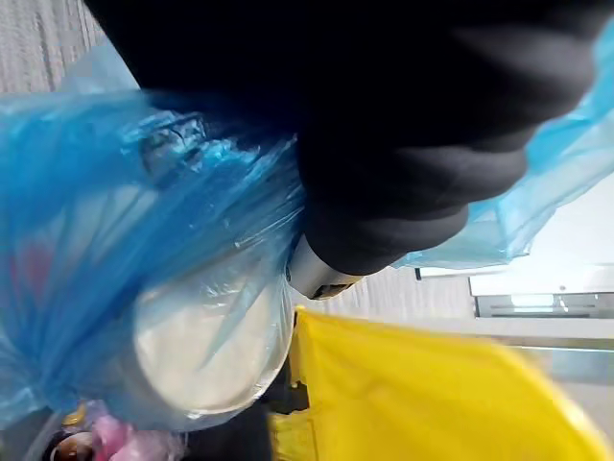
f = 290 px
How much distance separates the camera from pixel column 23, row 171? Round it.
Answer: 7 cm
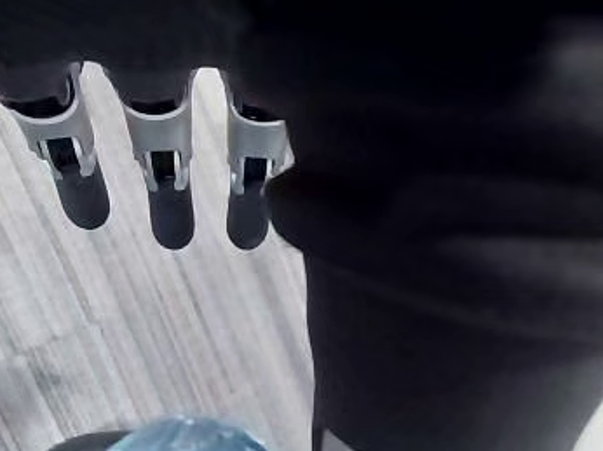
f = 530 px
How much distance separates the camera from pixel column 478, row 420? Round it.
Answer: 7 cm
